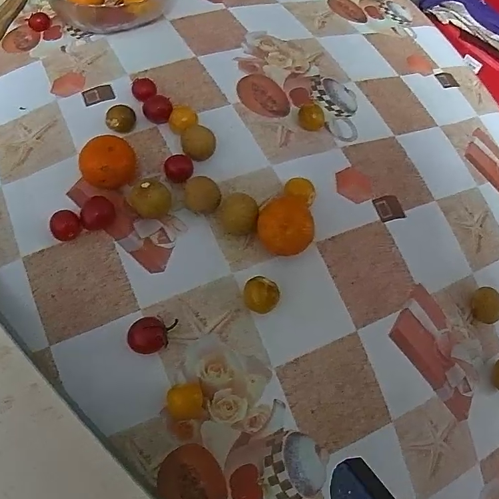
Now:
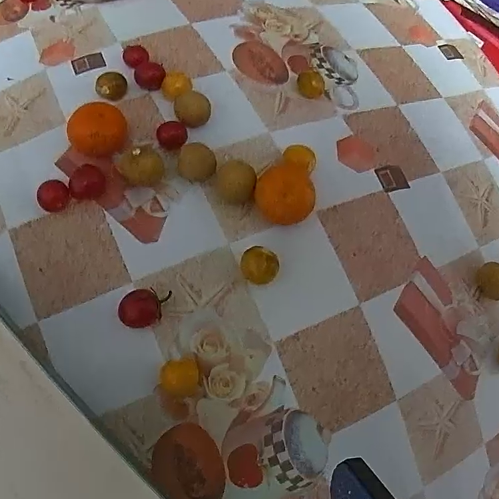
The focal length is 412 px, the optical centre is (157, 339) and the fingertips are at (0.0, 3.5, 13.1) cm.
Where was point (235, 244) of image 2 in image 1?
[238, 274]
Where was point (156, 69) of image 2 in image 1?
[163, 103]
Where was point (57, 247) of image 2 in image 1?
[69, 275]
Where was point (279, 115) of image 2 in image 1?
[280, 147]
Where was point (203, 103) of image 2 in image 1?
[208, 136]
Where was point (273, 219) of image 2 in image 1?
[274, 250]
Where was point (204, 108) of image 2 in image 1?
[209, 141]
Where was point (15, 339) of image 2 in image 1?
[27, 361]
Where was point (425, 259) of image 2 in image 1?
[420, 285]
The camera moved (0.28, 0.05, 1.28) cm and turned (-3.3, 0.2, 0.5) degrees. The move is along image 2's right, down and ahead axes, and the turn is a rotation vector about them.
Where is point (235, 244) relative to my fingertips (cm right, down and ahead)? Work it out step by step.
Match in image 1: (238, 274)
Lens distortion: small
Without the rotation = (238, 274) rotated by (3.3, -0.2, -0.5) degrees = (237, 249)
Disparity in y = 249 - 244 = 5 px, too small to triangulate
Depth ≈ 24.6 cm
Right of the camera ≈ 4.8 cm
Down from the camera ≈ -5.9 cm
Offset = (right, down, depth) - fingertips = (4.8, -5.9, 24.6) - (0.0, 3.5, 13.1) = (4.8, -9.4, 11.5) cm
Is that point where the fingertips would close? no
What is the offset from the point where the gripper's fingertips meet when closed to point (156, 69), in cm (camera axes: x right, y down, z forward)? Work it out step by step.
Match in image 1: (163, 103)
Lens distortion: too large to triangulate
Depth ≈ 24.7 cm
Right of the camera ≈ -0.1 cm
Down from the camera ≈ -19.2 cm
Offset = (right, down, depth) - fingertips = (-0.1, -19.2, 24.7) - (0.0, 3.5, 13.1) = (-0.1, -22.7, 11.6) cm
Is that point where the fingertips would close? no
